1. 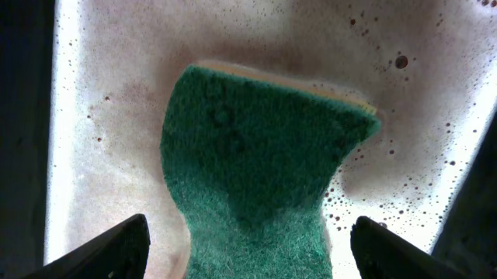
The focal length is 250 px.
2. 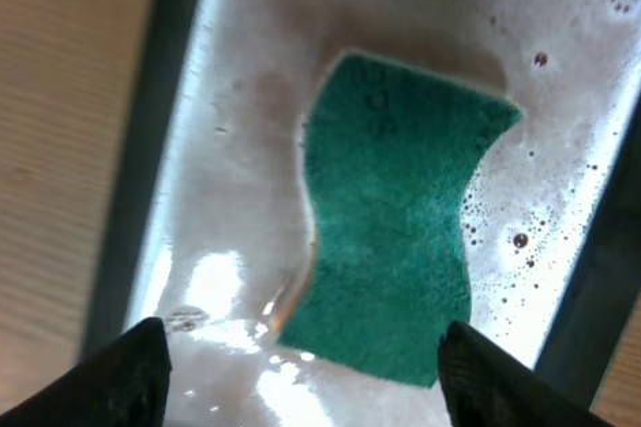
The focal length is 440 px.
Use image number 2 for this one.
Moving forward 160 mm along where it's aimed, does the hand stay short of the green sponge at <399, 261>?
nope
